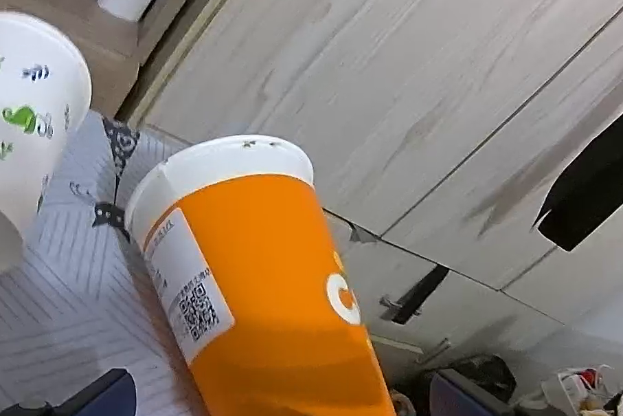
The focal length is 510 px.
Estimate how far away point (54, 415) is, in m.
0.100
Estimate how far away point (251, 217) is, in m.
0.182
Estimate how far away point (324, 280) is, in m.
0.182
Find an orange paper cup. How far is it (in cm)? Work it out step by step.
Location: (228, 227)
Edges: (186, 360), (348, 288)
Size in pixels = sqrt((348 - 186)**2 + (360 - 288)**2) = 177 px
Actual size ~ 6.5 cm
Depth = focal length * actual size / size in pixels = 510 * 6.5 / 177 = 18.7 cm
